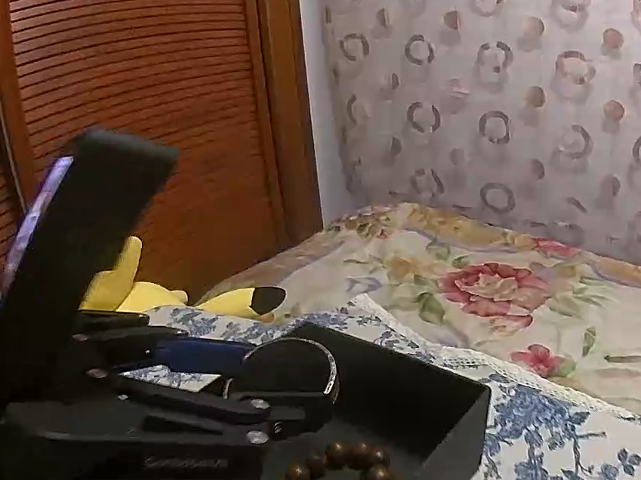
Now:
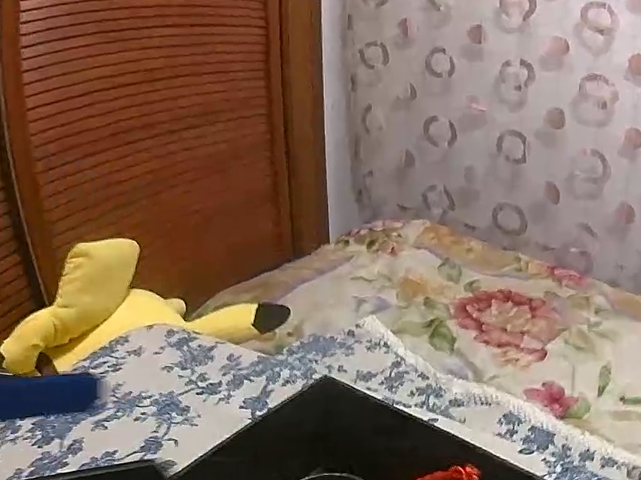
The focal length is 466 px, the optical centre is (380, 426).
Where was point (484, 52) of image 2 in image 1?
[461, 36]
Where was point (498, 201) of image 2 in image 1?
[485, 181]
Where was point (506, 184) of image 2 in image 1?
[492, 164]
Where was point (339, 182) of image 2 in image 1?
[329, 172]
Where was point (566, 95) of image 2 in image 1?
[545, 73]
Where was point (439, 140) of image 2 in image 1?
[424, 125]
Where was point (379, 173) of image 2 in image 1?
[367, 162]
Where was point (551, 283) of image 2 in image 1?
[536, 254]
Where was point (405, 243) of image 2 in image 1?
[394, 226]
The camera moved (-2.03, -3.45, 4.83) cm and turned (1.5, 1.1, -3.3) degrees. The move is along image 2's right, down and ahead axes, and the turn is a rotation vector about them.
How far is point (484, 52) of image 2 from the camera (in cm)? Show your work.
Same point in image 1: (461, 36)
Lens distortion: too large to triangulate
Depth by eye ≈ 137.7 cm
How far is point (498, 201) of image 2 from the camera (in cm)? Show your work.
Same point in image 1: (485, 181)
Lens distortion: too large to triangulate
Depth by eye ≈ 177.0 cm
